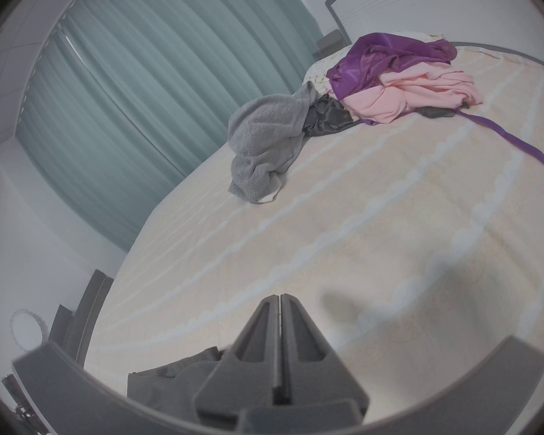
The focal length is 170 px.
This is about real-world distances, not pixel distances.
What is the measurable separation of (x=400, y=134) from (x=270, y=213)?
0.211 meters

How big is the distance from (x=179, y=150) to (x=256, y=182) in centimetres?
143.6

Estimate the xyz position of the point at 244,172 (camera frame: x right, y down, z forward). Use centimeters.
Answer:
(-4.1, -6.7, 24.4)

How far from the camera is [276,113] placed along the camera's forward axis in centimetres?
28.0

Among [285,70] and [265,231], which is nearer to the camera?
[265,231]

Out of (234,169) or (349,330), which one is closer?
(349,330)

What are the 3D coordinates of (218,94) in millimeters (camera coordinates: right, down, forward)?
(-421, -953, 1083)

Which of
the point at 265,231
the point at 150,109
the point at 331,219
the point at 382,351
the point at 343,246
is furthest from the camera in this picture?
the point at 150,109

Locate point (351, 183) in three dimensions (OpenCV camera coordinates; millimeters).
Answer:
(91, -39, 177)

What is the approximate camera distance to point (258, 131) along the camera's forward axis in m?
0.258

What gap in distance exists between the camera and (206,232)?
0.313 metres

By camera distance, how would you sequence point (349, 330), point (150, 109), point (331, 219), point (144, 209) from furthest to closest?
point (144, 209) > point (150, 109) > point (331, 219) > point (349, 330)

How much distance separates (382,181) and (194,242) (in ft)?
1.090

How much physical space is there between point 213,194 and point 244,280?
0.321m

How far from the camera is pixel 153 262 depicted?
41.0 centimetres

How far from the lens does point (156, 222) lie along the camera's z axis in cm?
75.6

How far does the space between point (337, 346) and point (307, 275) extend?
0.206 feet

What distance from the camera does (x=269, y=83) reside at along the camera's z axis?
1085 mm

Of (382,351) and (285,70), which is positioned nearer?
(382,351)

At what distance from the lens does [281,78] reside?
3.517 feet

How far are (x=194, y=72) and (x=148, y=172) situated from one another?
0.991 meters

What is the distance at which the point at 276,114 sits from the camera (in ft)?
0.917

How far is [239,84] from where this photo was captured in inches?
41.73
